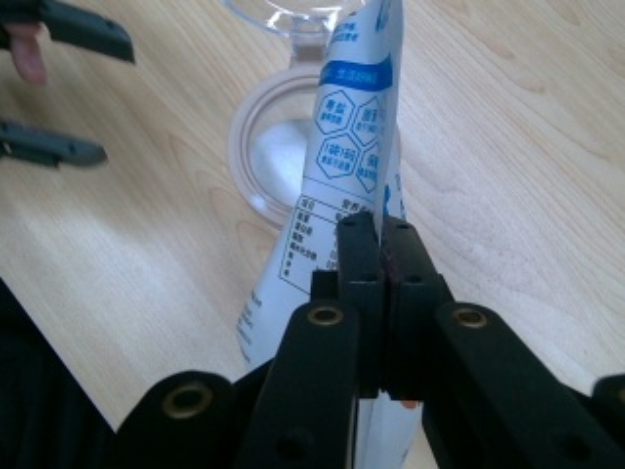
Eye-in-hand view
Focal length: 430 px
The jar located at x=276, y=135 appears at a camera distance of 0.207 m.
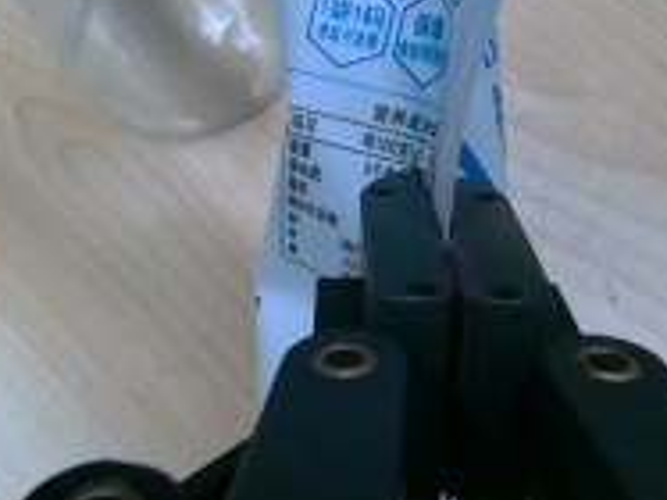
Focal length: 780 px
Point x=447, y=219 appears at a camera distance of 0.112 m.
